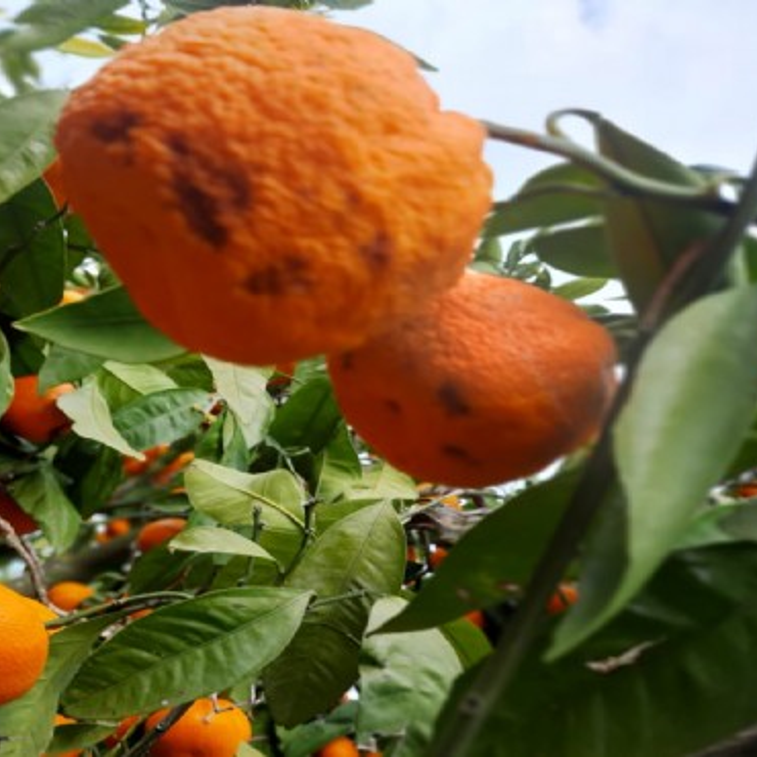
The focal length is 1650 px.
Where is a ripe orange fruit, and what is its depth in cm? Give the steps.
Position in the image: (264, 187)
Edge pixels: (56, 142), (481, 219)
Span in the image = sqrt((481 - 56)^2 + (219 - 142)^2) = 432 px
Physical span: about 8.7 cm
Distance from the camera = focal length * physical span / span in the image = 1650 * 8.7 / 432 = 33.2 cm
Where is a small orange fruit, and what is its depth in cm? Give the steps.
Position in the image: (479, 383)
Edge pixels: (340, 406), (614, 361)
Span in the image = sqrt((614 - 340)^2 + (406 - 361)^2) = 278 px
Physical span: about 6.0 cm
Distance from the camera = focal length * physical span / span in the image = 1650 * 6.0 / 278 = 35.6 cm
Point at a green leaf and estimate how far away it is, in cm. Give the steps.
Position in the image: (674, 442)
Edge pixels: (571, 647), (751, 287)
Span in the image = sqrt((751 - 571)^2 + (647 - 287)^2) = 402 px
Physical span: about 7.3 cm
Distance from the camera = focal length * physical span / span in the image = 1650 * 7.3 / 402 = 30.0 cm
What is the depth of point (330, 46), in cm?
34.3
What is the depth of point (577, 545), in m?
0.320
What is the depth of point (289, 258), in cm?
32.4
